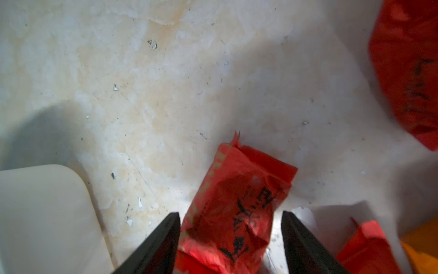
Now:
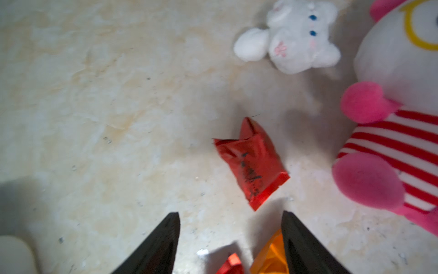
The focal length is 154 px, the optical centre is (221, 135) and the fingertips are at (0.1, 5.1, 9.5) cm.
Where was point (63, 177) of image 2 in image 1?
[105, 100]
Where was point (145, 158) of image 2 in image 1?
[207, 68]
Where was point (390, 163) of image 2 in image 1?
out of view
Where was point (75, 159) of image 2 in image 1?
[115, 75]
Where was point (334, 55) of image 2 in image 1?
out of view
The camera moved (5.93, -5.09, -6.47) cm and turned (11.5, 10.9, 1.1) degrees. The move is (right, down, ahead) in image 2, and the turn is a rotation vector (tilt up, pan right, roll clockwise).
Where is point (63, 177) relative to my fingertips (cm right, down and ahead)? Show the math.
Match in image 1: (105, 100)
Lens distortion: small, but non-square pixels can throw off triangulation
Depth by eye ≈ 19.3 cm
Right of the camera ≈ -20.0 cm
Down from the camera ≈ 5.0 cm
From the fingertips = (right, down, depth) − fingertips = (-20.0, 5.0, 19.3) − (0.1, 5.1, 9.5) = (-20.1, -0.1, 9.8) cm
If I closed now, would that point be between the fingertips? no
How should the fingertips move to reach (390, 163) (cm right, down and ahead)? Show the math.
Match in image 1: out of view, so can't triangulate
Depth by eye ≈ 12.0 cm
Right of the camera ≈ 13.3 cm
Down from the camera ≈ 2.0 cm
From the fingertips = (right, down, depth) − fingertips = (13.3, 2.0, 12.0) − (0.1, 5.1, 9.5) = (13.2, -3.1, 2.5) cm
If I closed now, would that point be between the fingertips? no
